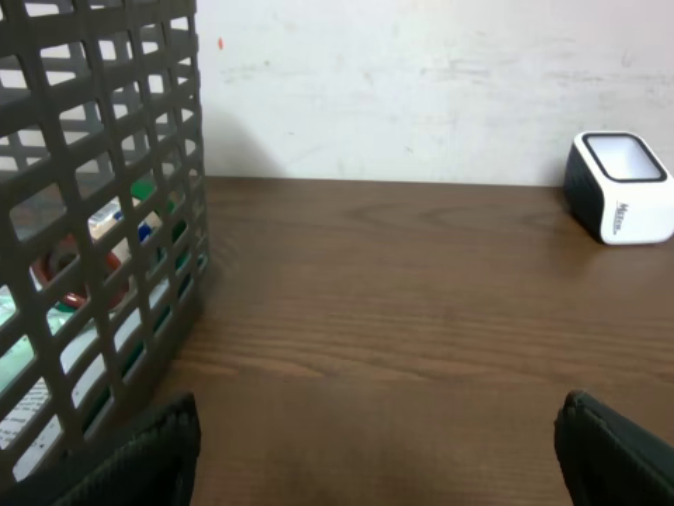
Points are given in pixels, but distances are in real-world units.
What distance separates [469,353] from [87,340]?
9.68 inches

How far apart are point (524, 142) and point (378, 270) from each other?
0.29 meters

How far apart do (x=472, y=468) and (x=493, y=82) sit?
45.3cm

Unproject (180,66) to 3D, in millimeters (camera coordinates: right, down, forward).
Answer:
(-91, -110, 276)

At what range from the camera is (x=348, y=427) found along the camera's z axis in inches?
11.22

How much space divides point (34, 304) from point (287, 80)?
462 millimetres

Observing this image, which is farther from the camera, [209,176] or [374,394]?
[209,176]

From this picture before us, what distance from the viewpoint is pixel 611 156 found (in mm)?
474

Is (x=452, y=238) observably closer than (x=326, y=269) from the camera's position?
No

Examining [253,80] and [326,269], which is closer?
[326,269]

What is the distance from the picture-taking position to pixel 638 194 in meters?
0.44

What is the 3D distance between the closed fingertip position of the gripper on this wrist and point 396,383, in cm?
22.9

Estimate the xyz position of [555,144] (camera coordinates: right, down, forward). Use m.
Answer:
(0.284, -0.142, 0.569)

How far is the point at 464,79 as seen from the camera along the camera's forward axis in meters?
0.55

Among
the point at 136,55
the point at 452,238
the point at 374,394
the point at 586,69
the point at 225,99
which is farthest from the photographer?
the point at 225,99

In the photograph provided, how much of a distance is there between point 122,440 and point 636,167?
539 mm

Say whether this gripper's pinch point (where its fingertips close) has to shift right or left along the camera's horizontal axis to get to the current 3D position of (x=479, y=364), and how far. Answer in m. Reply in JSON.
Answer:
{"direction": "right", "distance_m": 0.097}

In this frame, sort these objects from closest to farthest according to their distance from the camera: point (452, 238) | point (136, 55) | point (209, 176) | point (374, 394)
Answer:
point (136, 55), point (374, 394), point (452, 238), point (209, 176)

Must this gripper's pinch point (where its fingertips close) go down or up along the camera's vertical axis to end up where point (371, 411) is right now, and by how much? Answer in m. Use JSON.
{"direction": "down", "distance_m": 0.069}

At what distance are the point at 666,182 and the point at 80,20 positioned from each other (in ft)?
1.69

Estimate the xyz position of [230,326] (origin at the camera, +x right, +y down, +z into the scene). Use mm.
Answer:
(-84, 59, 373)

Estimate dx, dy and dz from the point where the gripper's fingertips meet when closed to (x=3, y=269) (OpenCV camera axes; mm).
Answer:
(-120, -28, 69)

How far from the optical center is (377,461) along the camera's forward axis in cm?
26.4

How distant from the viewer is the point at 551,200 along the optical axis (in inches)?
21.89

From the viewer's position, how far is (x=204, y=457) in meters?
0.27

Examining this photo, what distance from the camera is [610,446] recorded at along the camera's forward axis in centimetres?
6.9

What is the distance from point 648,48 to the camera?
0.50 meters
